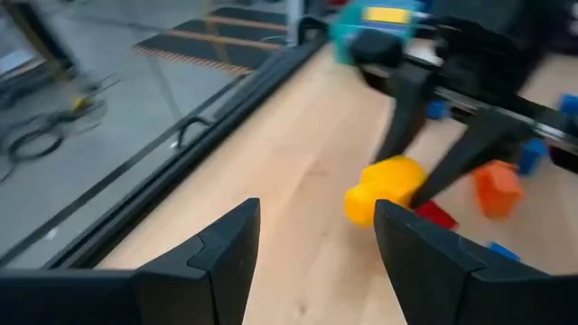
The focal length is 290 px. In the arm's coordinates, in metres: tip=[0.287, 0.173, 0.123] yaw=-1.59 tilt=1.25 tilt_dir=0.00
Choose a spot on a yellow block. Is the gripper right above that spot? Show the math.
Yellow block: at (384, 188)
Spot straight below the gripper: below the image
Gap right in the image ≈ 0.047 m
Gap up in the image ≈ 0.066 m
Image right, in the arm's axes = (cos(yaw), sin(yaw)) = (cos(-1.59), sin(-1.59)) = (-0.019, -1.000)
Image up, in the arm's axes = (-sin(yaw), cos(yaw)) = (1.000, -0.019)
Move = gap right · image right + gap up · image up = 0.047 · (-0.019, -1.000) + 0.066 · (1.000, -0.019) = (0.065, -0.048) m
New position = tip + move = (0.287, 0.173) + (0.065, -0.048) = (0.352, 0.125) m
Length of the move = √(0.065² + (-0.048)²) = 0.081 m
Lined up (within 0.02 m)? 0.081 ≥ 0.02, so no
